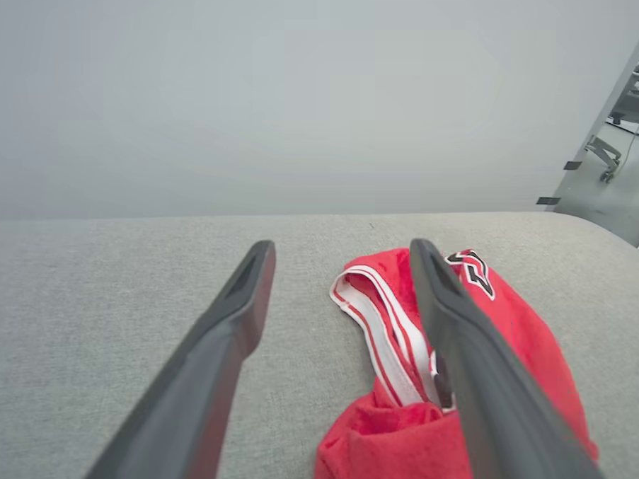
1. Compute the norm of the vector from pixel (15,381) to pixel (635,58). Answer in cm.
97.3
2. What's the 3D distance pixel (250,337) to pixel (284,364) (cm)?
18.4
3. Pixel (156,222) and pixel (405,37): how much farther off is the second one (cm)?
13.0
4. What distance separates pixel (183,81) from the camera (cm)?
51.2
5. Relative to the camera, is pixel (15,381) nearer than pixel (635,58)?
yes
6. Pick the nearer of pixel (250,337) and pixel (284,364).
pixel (250,337)
